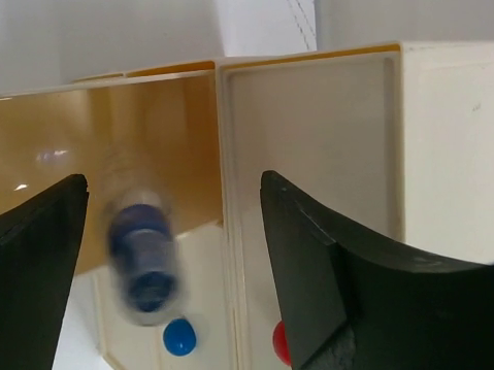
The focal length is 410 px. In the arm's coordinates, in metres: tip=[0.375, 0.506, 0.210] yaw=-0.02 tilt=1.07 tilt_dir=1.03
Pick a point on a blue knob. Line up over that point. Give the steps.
Blue knob: pixel (179, 339)
Going straight down, the gripper lands at: (11, 156)
Offset right in the image ≈ 0.048 m
Offset up in the image ≈ -0.097 m
Image right, in the arm's axes = (cos(yaw), sin(yaw)) = (cos(-0.02), sin(-0.02)) = (1.000, -0.020)
Image up, in the arm's axes = (-sin(yaw), cos(yaw)) = (0.020, 1.000)
Move = offset right · image right + offset up · image up = 0.048 · (1.000, -0.020) + (-0.097) · (0.020, 1.000) = (0.046, -0.098) m
Goal = tip + move = (0.375, 0.506) + (0.046, -0.098) = (0.421, 0.408) m
Length of the move = √(0.046² + (-0.098)²) = 0.108 m
Lined up before the move (within 0.02 m)? 0.108 ≥ 0.02, so no
